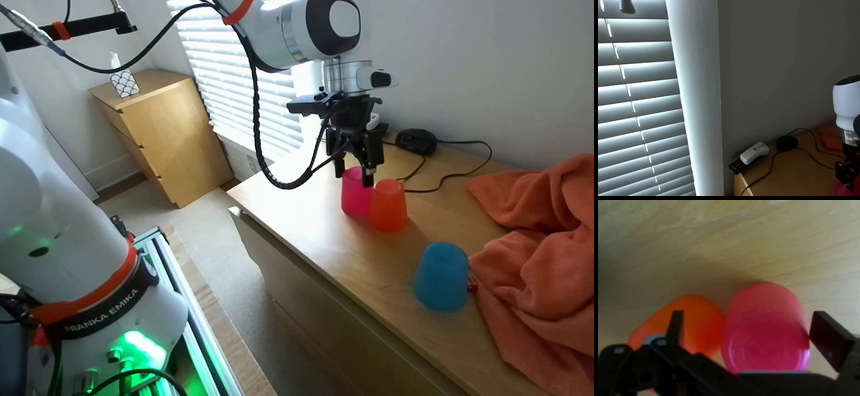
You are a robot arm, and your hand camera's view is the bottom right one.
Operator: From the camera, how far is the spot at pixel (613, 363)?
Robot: 9.4 centimetres
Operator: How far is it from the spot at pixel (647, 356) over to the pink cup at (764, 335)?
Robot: 7.5 centimetres
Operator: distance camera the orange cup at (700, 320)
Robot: 20.1 centimetres
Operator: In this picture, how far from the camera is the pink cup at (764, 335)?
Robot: 15.3 centimetres
